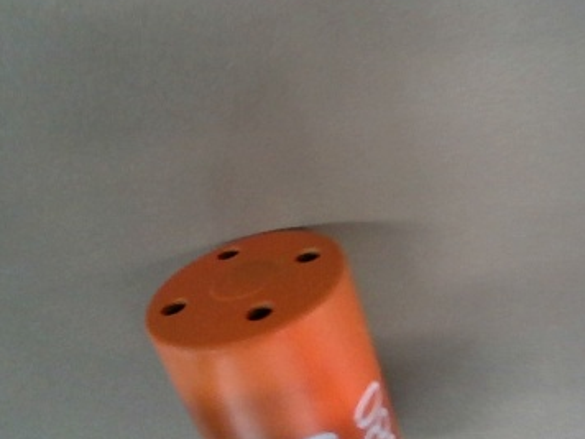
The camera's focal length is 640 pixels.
Question: So how far away from us is the point at column 273, row 194 in this picture? Answer in cm. Digits only.
Answer: 15

Question: At what distance from the camera does the point at column 161, row 114 appear? Answer in cm. Digits only.
Answer: 15

Question: How far away from the viewer does the point at column 69, row 73 sit? Answer in cm. Digits only.
Answer: 14

Question: What's the depth of the point at column 45, row 349 in this frame? Answer in cm. Digits only.
Answer: 18

Question: Taking 7 cm as the threshold, is the point at column 474, row 255 beyond it from the camera? Answer yes or no.
Answer: yes

